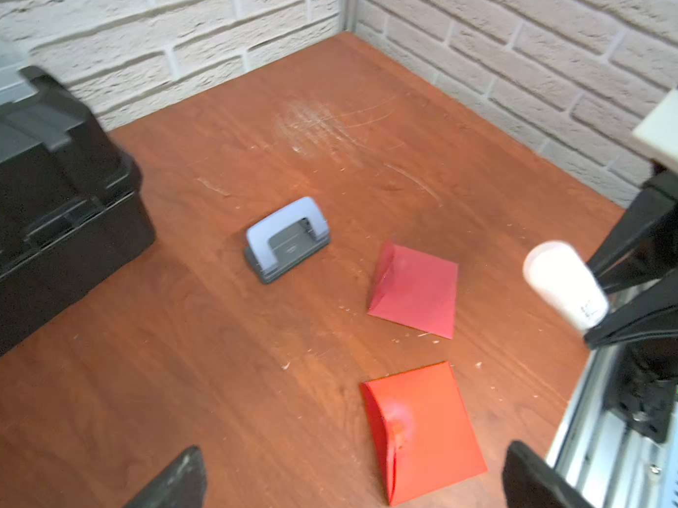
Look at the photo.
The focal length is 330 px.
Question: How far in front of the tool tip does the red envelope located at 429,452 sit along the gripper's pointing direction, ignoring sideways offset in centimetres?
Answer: 16.1 cm

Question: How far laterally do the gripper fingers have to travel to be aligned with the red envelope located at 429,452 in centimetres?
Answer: right by 7.3 cm

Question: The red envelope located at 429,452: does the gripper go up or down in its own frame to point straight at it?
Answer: down

